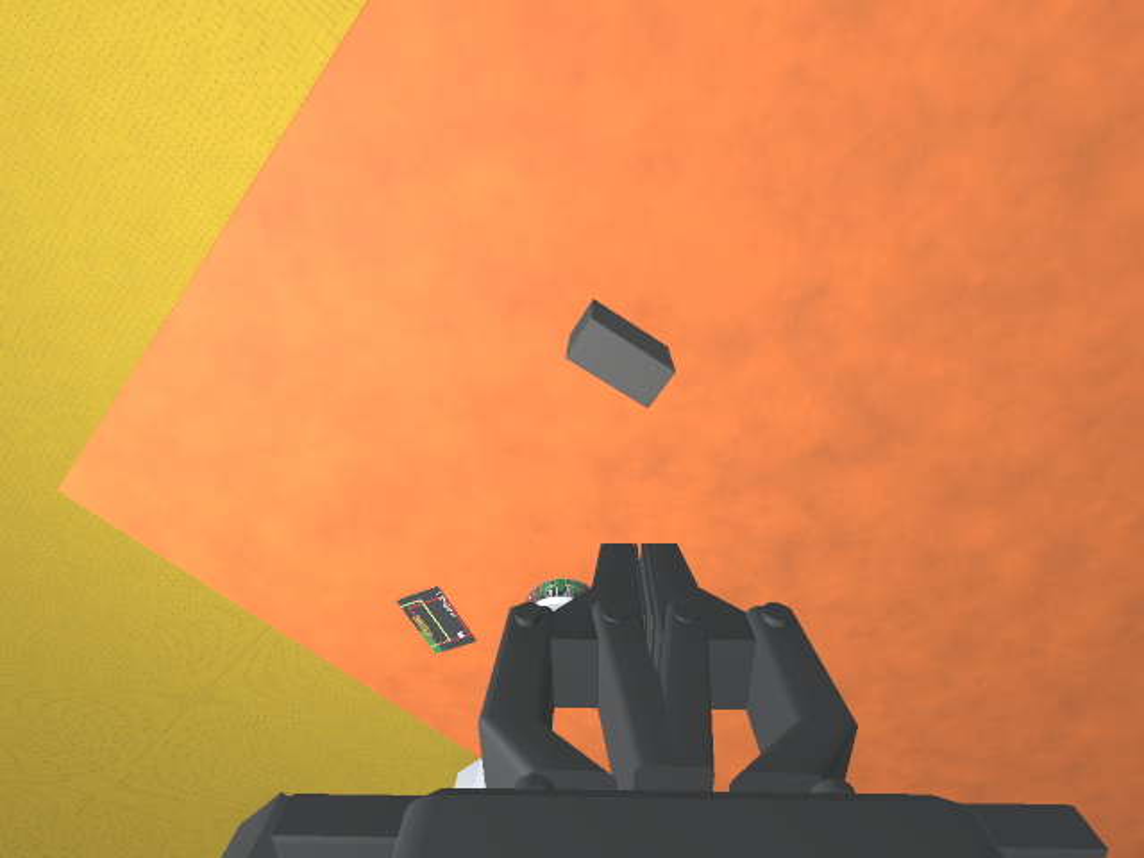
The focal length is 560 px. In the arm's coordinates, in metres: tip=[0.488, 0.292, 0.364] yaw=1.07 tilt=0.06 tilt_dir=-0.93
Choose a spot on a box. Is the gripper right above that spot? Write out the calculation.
Box: pixel (621, 354)
Spot straight below the gripper: (614, 273)
Error right in the image ≈ 0.004 m
Error up in the image ≈ -0.048 m
Image right, in the arm's axes = (cos(yaw), sin(yaw)) = (cos(1.07), sin(1.07)) = (0.480, 0.877)
Image up, in the arm's axes = (-sin(yaw), cos(yaw)) = (-0.877, 0.480)
Move = error right × image right + error up × image up = 0.004 × (0.480, 0.877) + (-0.048) × (-0.877, 0.480) = (0.044, -0.020) m
Goal = tip + move = (0.488, 0.292) + (0.044, -0.020) = (0.532, 0.272) m
Length of the move = √(0.044² + (-0.020)²) = 0.048 m
Lined up (within 0.02 m)? 0.048 ≥ 0.02, so no
